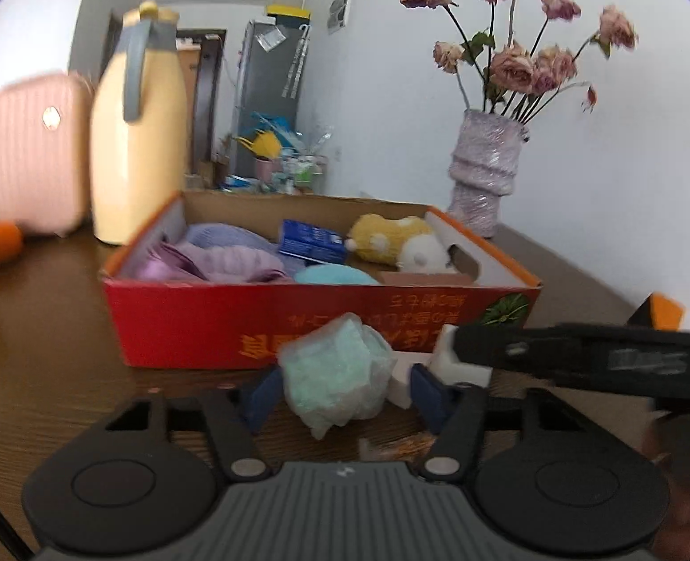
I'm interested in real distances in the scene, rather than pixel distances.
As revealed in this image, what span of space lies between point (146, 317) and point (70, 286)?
18.7 cm

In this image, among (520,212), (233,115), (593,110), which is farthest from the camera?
(233,115)

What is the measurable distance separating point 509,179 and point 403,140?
0.789 m

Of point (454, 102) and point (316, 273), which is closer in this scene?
point (316, 273)

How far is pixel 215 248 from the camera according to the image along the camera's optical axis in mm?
269

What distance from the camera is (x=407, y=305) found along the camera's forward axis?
0.215m

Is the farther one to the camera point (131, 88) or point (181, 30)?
point (181, 30)

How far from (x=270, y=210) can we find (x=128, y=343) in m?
0.247

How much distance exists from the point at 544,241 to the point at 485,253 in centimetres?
48.1

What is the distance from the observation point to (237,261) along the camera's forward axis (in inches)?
10.22

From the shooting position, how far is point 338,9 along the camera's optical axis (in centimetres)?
168.5

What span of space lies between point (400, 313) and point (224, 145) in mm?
4125

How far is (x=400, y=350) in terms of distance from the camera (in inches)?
9.35

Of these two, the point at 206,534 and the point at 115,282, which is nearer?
the point at 206,534

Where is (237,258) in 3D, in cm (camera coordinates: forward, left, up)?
(26.2, 8.8, 1.8)

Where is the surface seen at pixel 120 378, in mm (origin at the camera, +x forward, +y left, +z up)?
(182, 153, -66)

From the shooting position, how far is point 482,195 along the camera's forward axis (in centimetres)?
57.6

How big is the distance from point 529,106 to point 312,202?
453 mm

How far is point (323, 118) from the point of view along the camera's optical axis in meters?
2.106

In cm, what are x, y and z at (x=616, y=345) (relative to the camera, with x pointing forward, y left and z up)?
(7.4, -8.2, -1.9)

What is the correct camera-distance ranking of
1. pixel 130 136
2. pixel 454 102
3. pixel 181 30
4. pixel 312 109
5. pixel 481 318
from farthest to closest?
pixel 181 30 → pixel 312 109 → pixel 454 102 → pixel 130 136 → pixel 481 318

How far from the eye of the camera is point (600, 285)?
505 millimetres

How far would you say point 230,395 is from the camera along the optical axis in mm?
89
